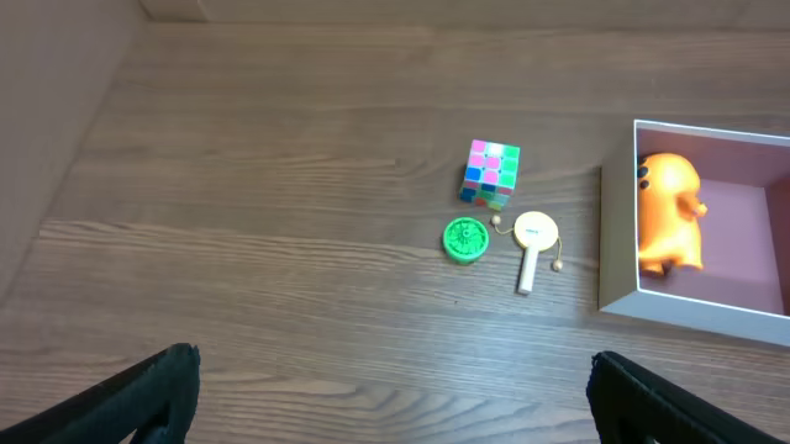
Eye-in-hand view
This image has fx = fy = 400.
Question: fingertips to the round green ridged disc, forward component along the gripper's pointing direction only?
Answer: 0.335 m

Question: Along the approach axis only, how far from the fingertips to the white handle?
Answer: 0.327 m

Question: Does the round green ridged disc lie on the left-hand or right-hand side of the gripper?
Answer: right

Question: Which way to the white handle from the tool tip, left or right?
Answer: right

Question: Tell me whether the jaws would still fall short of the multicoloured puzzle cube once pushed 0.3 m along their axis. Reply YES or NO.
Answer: YES

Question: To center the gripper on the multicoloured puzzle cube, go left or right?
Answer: right

